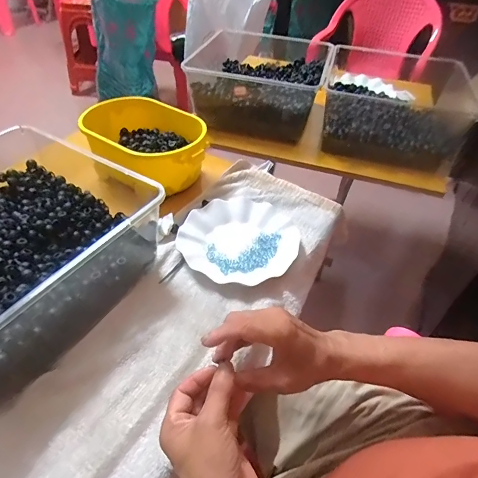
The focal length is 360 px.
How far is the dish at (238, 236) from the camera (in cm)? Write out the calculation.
Edges: (175, 240), (300, 240)
True span ≈ 19.9 cm
Span in pixels = 300 − 175 = 125 px
Distance = focal length × true span ÷ span in pixels = 360 × 19.9 ÷ 125 = 57.3 cm
